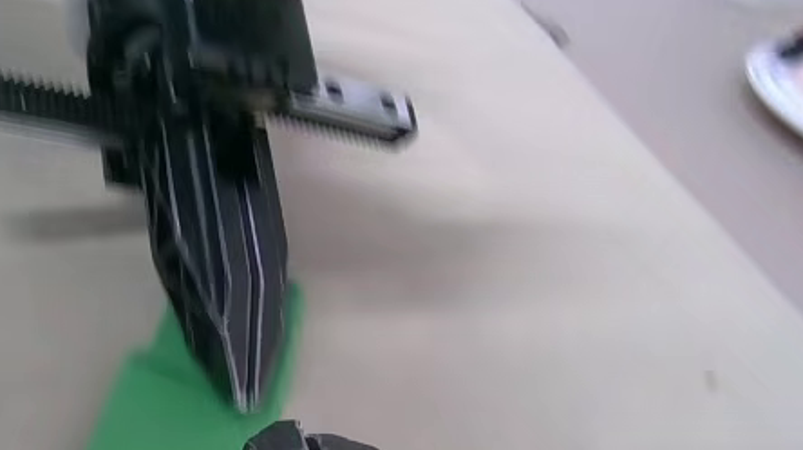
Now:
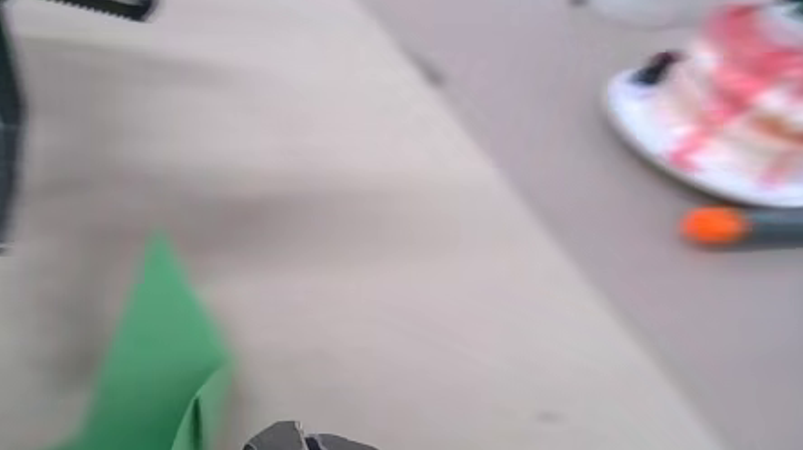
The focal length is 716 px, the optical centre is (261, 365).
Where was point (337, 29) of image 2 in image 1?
out of view
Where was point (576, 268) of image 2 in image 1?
[733, 234]
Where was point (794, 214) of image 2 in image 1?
out of view
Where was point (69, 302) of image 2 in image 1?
hidden
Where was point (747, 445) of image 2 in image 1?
out of view
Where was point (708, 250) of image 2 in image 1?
out of view
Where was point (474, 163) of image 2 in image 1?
[613, 122]
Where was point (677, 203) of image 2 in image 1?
out of view
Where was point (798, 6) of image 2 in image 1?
out of view
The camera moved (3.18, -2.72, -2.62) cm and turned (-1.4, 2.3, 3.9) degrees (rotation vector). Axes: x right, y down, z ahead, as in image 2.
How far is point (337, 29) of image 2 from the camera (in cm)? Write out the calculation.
Match in image 1: out of view, so can't triangulate
Estimated depth: about 39.1 cm
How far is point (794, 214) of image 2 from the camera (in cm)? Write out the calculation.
Match in image 1: out of view, so can't triangulate
Estimated depth: about 35.2 cm
